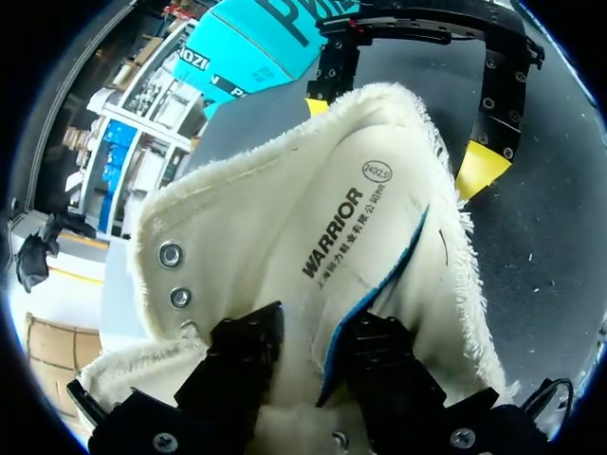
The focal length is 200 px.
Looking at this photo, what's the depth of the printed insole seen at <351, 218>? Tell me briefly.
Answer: It's roughly 9.5 cm from the lens.
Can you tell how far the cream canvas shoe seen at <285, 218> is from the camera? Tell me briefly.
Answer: Its depth is about 10.5 cm.
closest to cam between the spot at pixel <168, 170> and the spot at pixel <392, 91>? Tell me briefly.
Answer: The spot at pixel <392, 91>, it seems.
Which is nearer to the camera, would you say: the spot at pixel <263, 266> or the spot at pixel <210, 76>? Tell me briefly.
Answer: Going with the spot at pixel <263, 266>.
